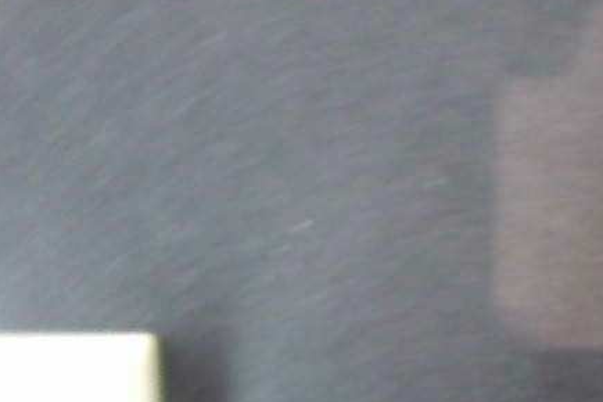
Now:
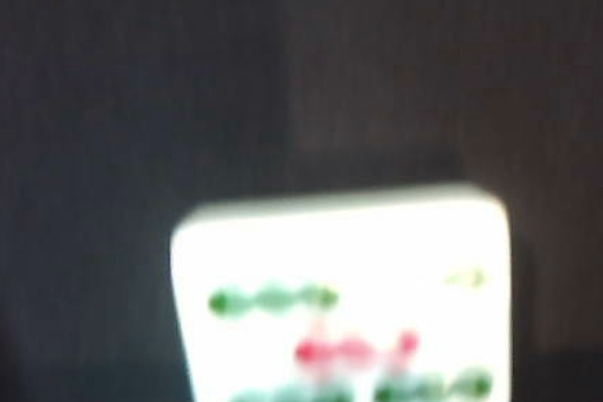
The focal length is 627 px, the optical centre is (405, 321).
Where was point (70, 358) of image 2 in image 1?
out of view
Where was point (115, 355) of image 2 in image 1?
out of view
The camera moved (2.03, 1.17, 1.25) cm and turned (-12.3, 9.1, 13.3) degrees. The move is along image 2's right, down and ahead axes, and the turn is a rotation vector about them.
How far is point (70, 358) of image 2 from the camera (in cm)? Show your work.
Match in image 1: out of view, so can't triangulate
Estimated depth ≈ 10.9 cm
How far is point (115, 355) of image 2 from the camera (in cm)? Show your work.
Match in image 1: out of view, so can't triangulate
Estimated depth ≈ 10.9 cm
